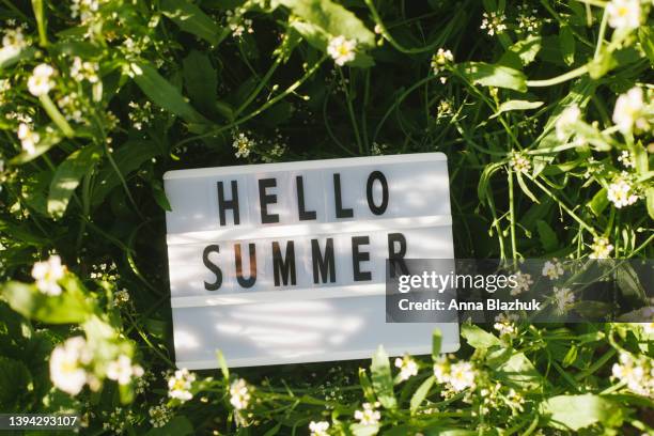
width across the green leaf at (580,411) (millimetres) = 24
the plant stem at (559,78) depth value (millimetres) = 605
the black plastic letter at (212,267) length (millimetres) = 35
the white wildflower at (69,366) or the white lightbox sign at (300,258) farther away = white lightbox sign
camera-to-black plastic letter at (212,267) distance (millimetres) = 716
Euclidean distance the black plastic letter at (212,267) to the white lightbox sign at (300,258) (millimetres) = 69
the white wildflower at (69,366) long side (millimetres) = 33
est. length of the green leaf at (580,411) (millimetres) = 59
